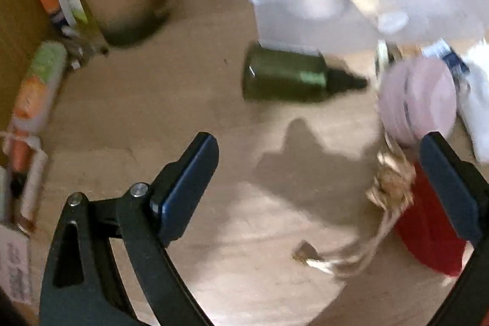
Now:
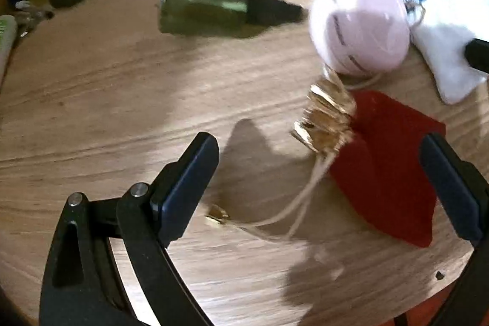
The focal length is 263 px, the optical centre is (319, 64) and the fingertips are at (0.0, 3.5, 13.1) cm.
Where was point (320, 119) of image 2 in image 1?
[391, 187]
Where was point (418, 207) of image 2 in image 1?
[454, 248]
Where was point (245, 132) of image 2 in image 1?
[320, 190]
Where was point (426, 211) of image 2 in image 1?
[459, 250]
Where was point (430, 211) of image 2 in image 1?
[461, 250]
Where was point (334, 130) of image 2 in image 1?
[400, 193]
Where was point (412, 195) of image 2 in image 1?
[450, 240]
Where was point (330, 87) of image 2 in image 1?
[395, 157]
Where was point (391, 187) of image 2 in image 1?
[436, 234]
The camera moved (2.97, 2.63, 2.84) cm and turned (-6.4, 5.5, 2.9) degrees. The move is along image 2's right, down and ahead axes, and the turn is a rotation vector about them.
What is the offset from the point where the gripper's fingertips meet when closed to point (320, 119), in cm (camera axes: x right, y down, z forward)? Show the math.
Match in image 1: (391, 187)
Lens distortion: too large to triangulate
Estimated depth ≈ 11.4 cm
Right of the camera = (x − centre x) × depth / focal length = (320 − 319) × 11.4 / 263 = 0.0 cm
Down from the camera = (y − centre y) × depth / focal length = (119 − 64) × 11.4 / 263 = 2.4 cm
From the fingertips = (right, down, depth) − fingertips = (0.0, 2.4, 11.4) − (0.0, 3.5, 13.1) = (0.0, -1.1, -1.7) cm
Is that point where the fingertips would close? maybe
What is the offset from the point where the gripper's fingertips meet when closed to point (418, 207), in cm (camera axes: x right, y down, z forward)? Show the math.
Match in image 1: (454, 248)
Lens distortion: too large to triangulate
Estimated depth ≈ 11.2 cm
Right of the camera ≈ 5.0 cm
Down from the camera ≈ 7.3 cm
From the fingertips = (right, down, depth) − fingertips = (5.0, 7.3, 11.2) − (0.0, 3.5, 13.1) = (5.0, 3.8, -1.9) cm
Is that point where the fingertips would close? no
